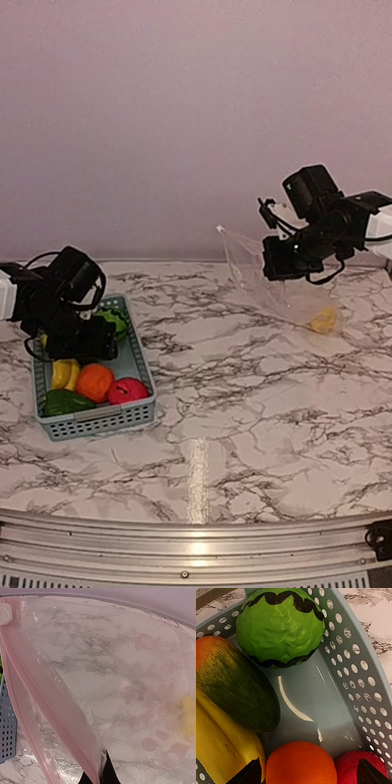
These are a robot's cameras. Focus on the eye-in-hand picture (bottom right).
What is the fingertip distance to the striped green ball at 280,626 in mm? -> Approximately 100 mm.
